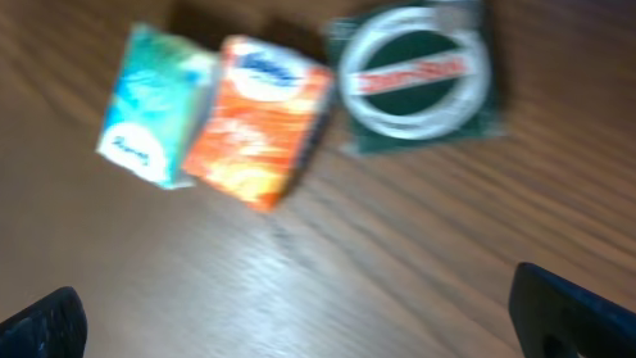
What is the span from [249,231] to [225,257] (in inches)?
0.89

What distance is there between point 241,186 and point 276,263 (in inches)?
2.30

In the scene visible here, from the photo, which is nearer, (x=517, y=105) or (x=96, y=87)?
(x=517, y=105)

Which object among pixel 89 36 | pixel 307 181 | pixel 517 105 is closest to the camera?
pixel 517 105

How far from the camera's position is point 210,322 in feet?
0.81

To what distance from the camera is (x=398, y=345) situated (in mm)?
222

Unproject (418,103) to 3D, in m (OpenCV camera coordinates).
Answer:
(0.042, -0.032, 0.179)

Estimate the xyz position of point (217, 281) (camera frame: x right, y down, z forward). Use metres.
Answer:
(-0.059, 0.060, 0.242)

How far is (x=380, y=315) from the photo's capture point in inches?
8.72

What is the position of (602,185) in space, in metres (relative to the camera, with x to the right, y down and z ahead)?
(0.123, 0.002, 0.190)

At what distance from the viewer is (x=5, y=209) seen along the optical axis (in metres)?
0.28

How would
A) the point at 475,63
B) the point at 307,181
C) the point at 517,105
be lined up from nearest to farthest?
the point at 475,63 < the point at 517,105 < the point at 307,181

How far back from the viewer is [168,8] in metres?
0.23

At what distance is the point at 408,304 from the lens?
217mm

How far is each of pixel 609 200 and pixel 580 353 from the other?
0.14m

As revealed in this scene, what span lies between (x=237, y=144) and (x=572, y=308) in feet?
0.47

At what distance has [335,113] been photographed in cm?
21.2

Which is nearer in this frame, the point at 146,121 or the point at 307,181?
the point at 146,121

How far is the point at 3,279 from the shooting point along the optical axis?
286mm

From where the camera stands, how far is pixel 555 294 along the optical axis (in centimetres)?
8.4

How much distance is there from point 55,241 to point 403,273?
0.23 metres

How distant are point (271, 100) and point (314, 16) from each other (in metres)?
0.06

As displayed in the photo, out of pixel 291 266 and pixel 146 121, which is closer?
pixel 146 121
